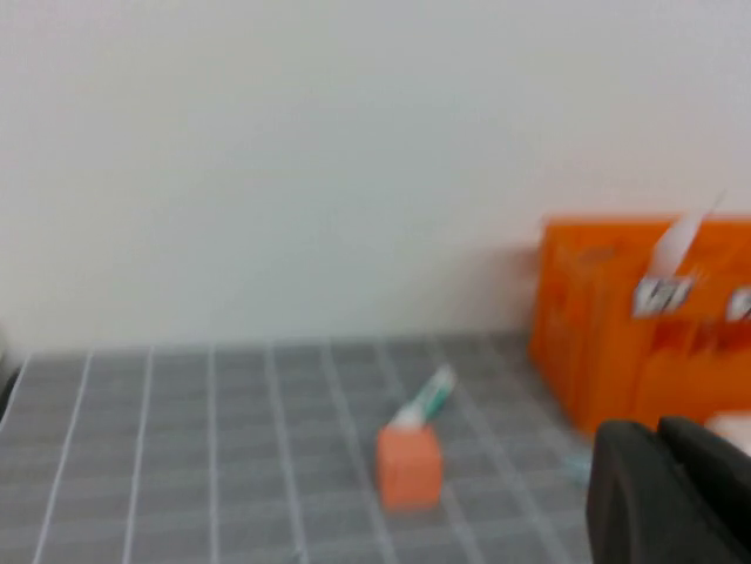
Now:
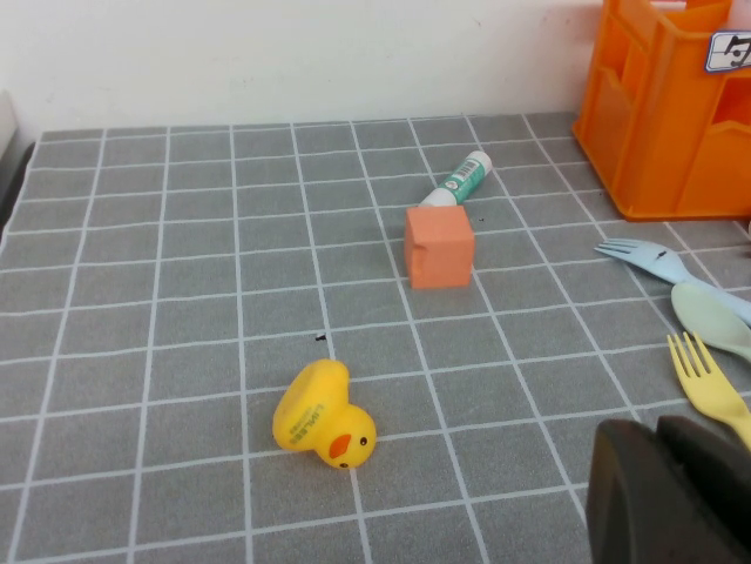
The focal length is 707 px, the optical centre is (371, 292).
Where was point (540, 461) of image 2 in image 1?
out of view
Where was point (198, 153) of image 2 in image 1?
[179, 373]
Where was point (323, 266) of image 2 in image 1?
[297, 484]
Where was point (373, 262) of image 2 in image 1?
[347, 479]
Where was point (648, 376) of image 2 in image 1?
out of view
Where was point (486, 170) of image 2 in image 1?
[450, 388]
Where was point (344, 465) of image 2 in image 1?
out of view
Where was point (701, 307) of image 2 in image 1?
hidden
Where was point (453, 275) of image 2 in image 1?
[423, 493]
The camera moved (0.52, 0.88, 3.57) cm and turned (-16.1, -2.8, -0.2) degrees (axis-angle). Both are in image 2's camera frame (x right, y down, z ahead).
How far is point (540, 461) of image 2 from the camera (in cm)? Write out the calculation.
Same point in image 1: out of view, so can't triangulate
Depth ≈ 35.0 cm
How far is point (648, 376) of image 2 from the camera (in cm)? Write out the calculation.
Same point in image 1: out of view, so can't triangulate
Depth ≈ 39.5 cm
